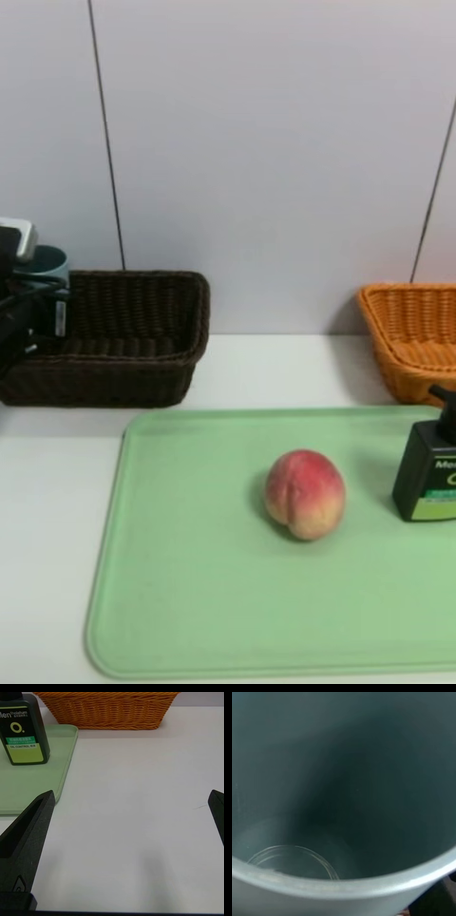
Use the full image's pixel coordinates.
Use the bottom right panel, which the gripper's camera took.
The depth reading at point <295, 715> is ten centimetres.
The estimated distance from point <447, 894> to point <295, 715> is seven centimetres.
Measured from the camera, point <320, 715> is eleven centimetres away.
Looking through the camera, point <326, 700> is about ten centimetres away.
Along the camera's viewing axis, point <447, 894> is nine centimetres out.
